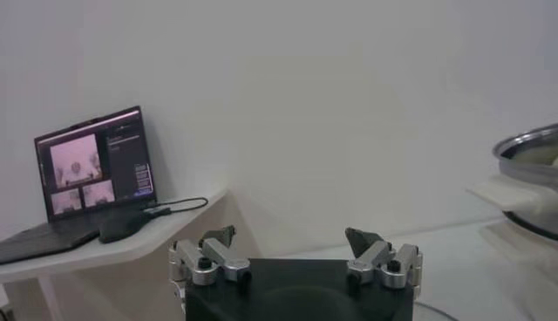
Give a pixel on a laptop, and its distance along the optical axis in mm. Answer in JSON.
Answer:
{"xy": [91, 167], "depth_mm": 765}

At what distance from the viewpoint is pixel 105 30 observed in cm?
74.3

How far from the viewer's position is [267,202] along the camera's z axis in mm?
724

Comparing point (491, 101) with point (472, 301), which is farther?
point (491, 101)

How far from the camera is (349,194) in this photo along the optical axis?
679 mm

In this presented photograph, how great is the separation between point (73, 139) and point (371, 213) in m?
0.810

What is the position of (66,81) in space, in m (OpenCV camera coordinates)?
(-0.596, -0.223, 0.791)

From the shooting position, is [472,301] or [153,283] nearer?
[472,301]

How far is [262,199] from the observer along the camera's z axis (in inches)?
28.54

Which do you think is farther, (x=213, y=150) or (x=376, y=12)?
(x=213, y=150)

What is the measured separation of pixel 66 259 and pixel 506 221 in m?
0.622

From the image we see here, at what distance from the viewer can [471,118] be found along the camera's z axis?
1.981ft

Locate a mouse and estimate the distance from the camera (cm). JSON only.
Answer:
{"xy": [123, 227], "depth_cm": 47.9}

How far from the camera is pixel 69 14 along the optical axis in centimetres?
75.7

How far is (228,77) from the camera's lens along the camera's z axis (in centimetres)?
69.7

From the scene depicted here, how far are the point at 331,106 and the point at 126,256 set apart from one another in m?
0.495

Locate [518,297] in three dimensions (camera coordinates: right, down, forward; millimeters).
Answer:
(340, 193, 406)

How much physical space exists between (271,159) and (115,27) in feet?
1.744

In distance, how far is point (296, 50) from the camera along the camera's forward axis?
2.150 ft
